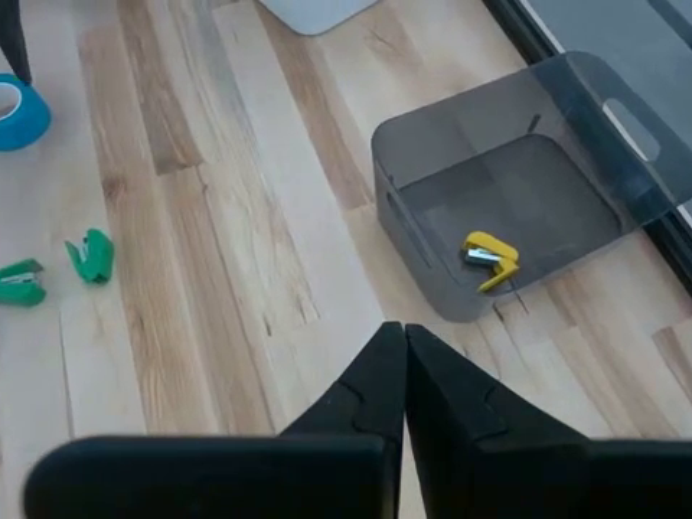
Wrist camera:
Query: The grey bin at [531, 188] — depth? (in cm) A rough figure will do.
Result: I'd estimate 39 cm.
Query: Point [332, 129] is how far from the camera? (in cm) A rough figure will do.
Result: I'd say 41 cm.
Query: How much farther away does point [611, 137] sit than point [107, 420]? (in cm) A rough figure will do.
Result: 5 cm farther.
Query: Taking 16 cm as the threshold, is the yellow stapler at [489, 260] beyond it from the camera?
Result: Yep
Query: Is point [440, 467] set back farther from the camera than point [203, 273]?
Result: Nope
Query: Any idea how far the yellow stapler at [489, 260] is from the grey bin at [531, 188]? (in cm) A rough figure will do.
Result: Estimated: 9 cm.
